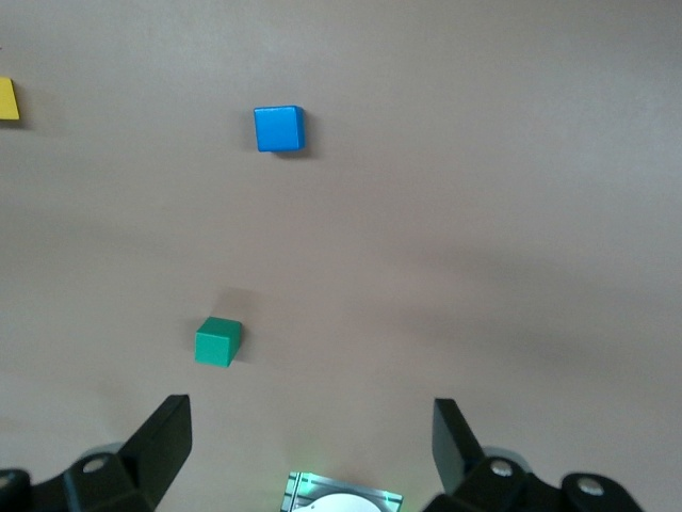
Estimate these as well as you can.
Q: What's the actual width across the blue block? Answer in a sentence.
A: It's about 5.9cm across.
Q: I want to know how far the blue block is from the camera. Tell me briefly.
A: Somewhere near 47.7cm.
